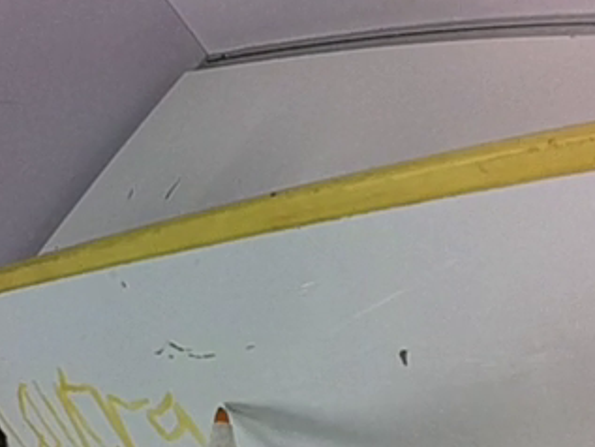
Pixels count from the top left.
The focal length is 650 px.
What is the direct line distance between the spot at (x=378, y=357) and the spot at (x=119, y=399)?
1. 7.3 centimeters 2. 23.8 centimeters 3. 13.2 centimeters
1

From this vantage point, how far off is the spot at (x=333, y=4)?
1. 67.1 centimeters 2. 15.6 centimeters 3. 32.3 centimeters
1

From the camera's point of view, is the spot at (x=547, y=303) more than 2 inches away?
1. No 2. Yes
2

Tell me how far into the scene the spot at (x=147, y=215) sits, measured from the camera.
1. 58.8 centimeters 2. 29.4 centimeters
1

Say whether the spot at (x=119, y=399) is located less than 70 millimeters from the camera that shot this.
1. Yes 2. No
2

